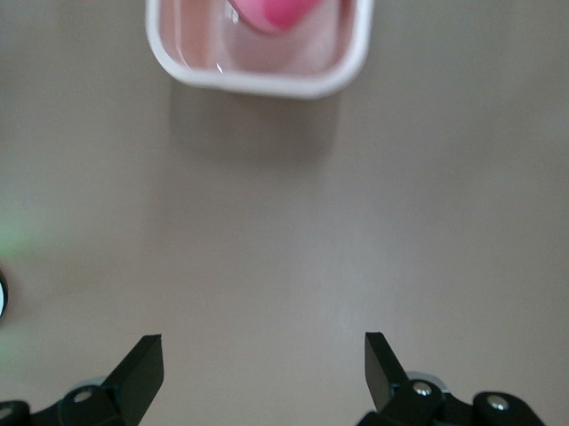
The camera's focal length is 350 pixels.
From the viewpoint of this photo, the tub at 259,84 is 36.5 centimetres away.
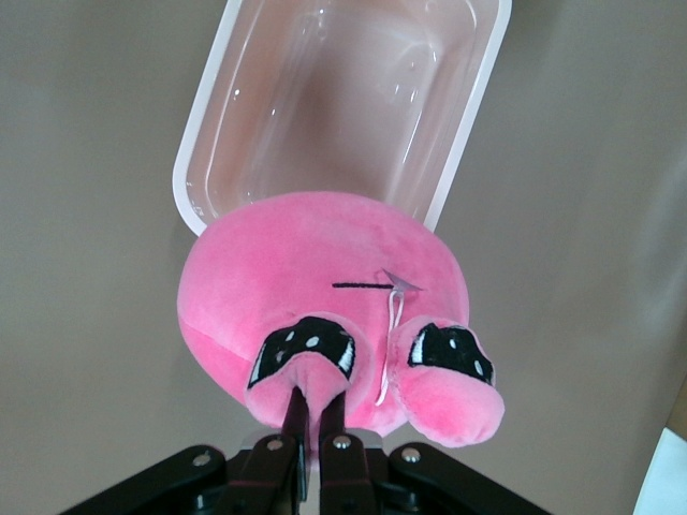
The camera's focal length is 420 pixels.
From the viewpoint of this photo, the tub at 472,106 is 36.3 centimetres away.
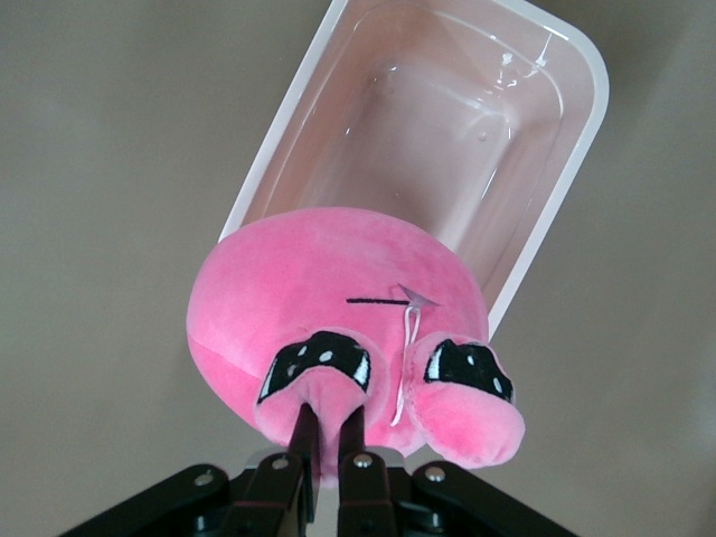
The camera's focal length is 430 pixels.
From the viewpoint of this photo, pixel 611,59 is 48.0 centimetres away.
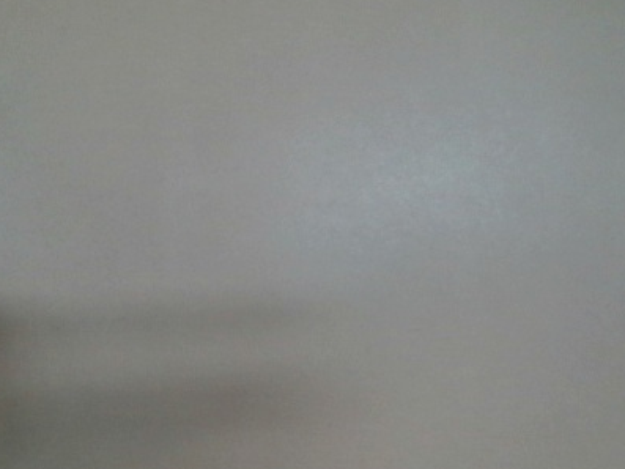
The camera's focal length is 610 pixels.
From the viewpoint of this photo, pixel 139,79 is 59.6 centimetres away.
